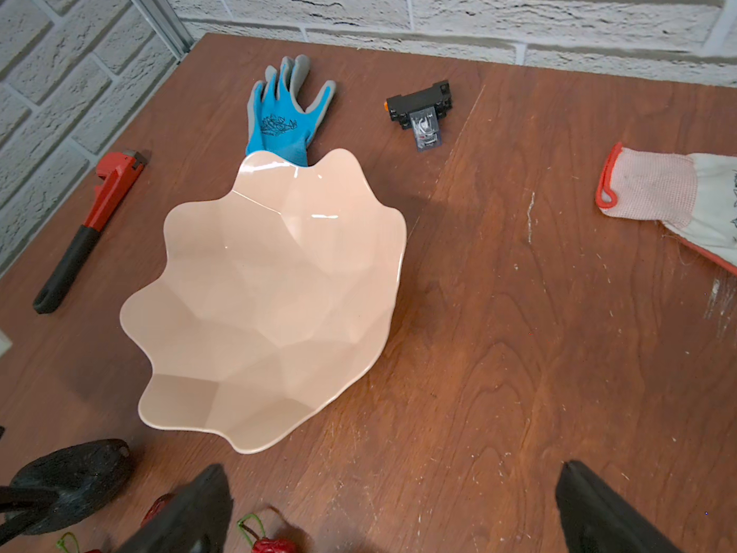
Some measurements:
The depth of the spot at (120,23) exceeds that of the spot at (686,258) by 361 mm.
The front-to-back separation from the spot at (701,228) back to the spot at (13,209) is 320 mm.
Of the spot at (220,276) and the white-and-orange glove @ (728,207), the one farther from the camera is the spot at (220,276).
The spot at (428,535) appears at a camera distance of 245 mm.
Seen from the camera, the spot at (244,317) lies at a depth of 358 mm.
Between the spot at (220,276) and the white-and-orange glove @ (728,207), the distance is 450 mm.
The spot at (244,317) and the spot at (120,23) are 583 mm apart.
